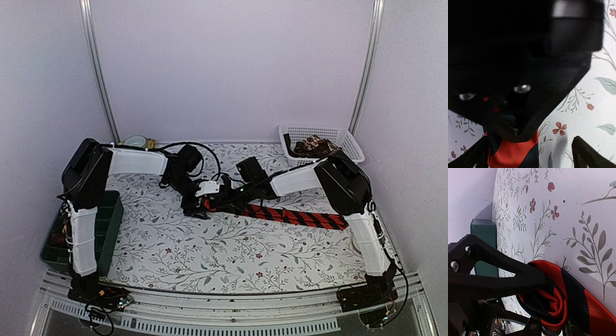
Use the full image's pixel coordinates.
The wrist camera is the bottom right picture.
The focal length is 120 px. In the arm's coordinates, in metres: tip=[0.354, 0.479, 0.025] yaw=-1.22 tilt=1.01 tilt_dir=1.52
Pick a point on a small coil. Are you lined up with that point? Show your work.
Small coil: at (555, 304)
Where the gripper would land if it went straight down: (563, 307)
Error right in the image: about 0.015 m (measured in the arm's xy plane; from this camera angle, the point appears left of the landing spot)
Error up in the image: about 0.017 m
Image right, in the arm's axes = (cos(yaw), sin(yaw)) = (cos(-1.22), sin(-1.22)) = (0.344, -0.939)
Image up, in the arm's axes = (-sin(yaw), cos(yaw)) = (0.939, 0.344)
Move = error right * image right + error up * image up = 0.015 * (0.344, -0.939) + 0.017 * (0.939, 0.344) = (0.021, -0.008) m
Target = tip + move = (0.354, 0.479) + (0.021, -0.008) = (0.375, 0.471) m
Distance to move = sqrt(0.021^2 + (-0.008)^2) = 0.022 m
Lined up (within 0.02 m)? 0.022 >= 0.02, so no
